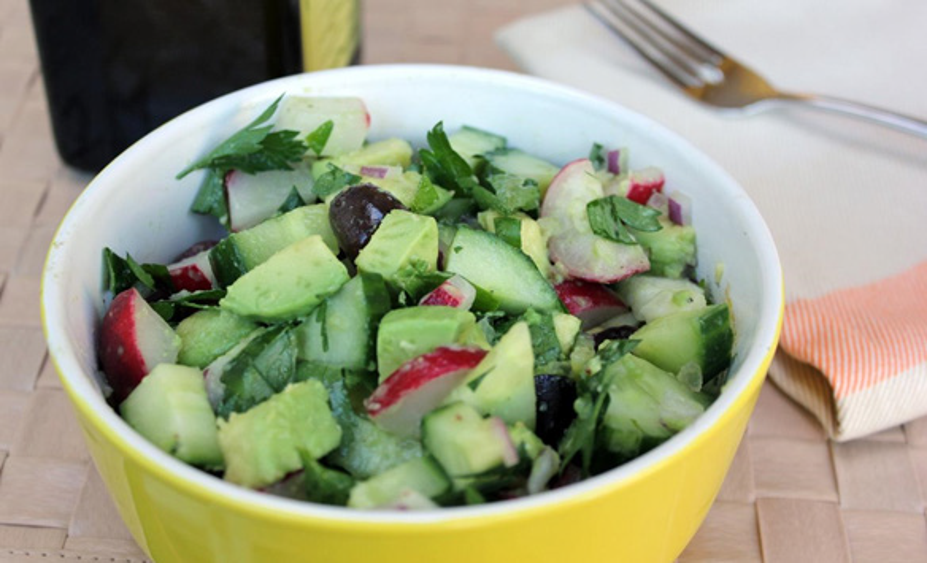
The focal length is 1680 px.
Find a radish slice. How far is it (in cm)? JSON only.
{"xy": [419, 387], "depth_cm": 36.4}
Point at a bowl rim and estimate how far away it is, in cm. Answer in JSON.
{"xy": [448, 514], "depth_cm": 33.5}
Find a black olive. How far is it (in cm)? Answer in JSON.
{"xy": [359, 214], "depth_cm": 40.6}
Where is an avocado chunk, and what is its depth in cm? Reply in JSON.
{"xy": [288, 283], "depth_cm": 39.0}
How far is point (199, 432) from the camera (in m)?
0.366
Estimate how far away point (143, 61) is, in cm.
50.9
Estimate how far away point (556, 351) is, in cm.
39.5
